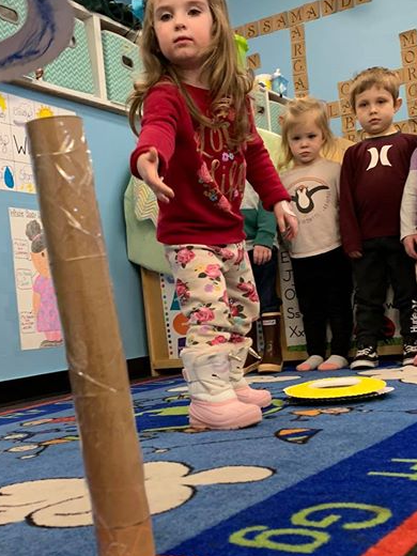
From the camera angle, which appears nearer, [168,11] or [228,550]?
[228,550]

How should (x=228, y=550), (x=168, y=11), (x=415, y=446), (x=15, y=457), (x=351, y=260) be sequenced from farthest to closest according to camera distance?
(x=351, y=260) > (x=168, y=11) > (x=15, y=457) > (x=415, y=446) > (x=228, y=550)

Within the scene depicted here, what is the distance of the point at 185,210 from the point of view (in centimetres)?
134

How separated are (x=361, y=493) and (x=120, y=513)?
1.23 ft

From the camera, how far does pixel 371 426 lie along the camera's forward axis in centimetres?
110

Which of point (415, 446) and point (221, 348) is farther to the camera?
point (221, 348)

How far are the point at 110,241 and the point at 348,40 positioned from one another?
1825 mm

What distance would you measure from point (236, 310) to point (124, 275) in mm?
1173

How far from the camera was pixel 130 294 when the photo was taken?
258cm

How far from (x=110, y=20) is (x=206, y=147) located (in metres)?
1.44

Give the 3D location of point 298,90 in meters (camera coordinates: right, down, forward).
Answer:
(0.44, -0.91, 3.77)

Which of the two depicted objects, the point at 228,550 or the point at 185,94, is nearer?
the point at 228,550

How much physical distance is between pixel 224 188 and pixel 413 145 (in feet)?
3.38

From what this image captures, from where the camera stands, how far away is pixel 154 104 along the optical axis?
1310mm

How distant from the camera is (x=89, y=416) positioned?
16.9 inches

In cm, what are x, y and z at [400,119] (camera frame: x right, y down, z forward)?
(88, -72, 350)

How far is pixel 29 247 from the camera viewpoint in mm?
2189

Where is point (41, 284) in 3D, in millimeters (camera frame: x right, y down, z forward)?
(-498, 22, 2215)

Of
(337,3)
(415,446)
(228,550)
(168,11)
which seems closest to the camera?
(228,550)

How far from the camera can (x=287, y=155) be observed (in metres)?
2.42

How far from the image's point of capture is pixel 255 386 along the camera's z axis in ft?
5.88

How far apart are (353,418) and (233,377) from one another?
0.30 m

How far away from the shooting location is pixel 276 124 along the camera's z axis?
345 centimetres
